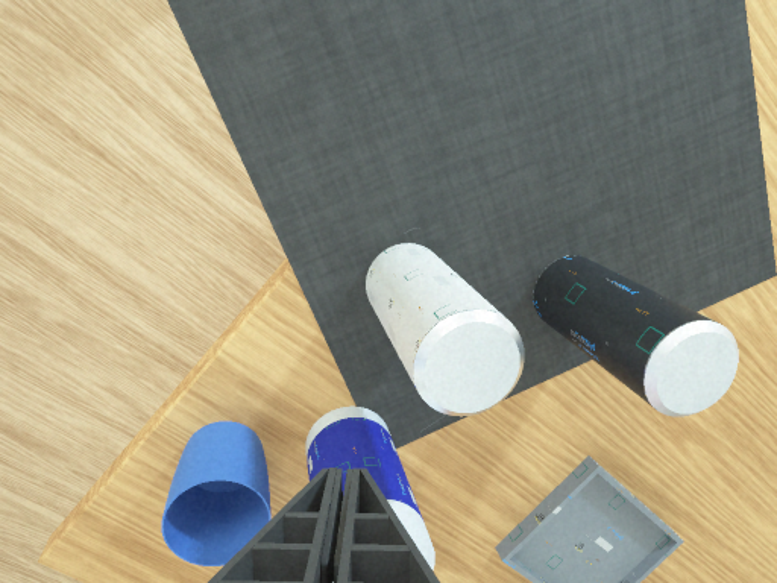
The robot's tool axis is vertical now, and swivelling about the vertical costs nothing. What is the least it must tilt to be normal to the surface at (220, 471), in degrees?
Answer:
89°
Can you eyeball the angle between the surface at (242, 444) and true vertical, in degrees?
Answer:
4°
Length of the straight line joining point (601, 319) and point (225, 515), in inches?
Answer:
11 in
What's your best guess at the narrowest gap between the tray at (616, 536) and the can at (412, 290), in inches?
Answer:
8 in
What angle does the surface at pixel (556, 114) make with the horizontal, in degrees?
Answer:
0°
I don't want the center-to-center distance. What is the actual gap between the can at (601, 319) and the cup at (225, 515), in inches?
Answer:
8 in
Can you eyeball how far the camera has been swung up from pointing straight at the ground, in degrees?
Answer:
22°
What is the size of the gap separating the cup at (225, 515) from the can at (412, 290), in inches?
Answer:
5 in
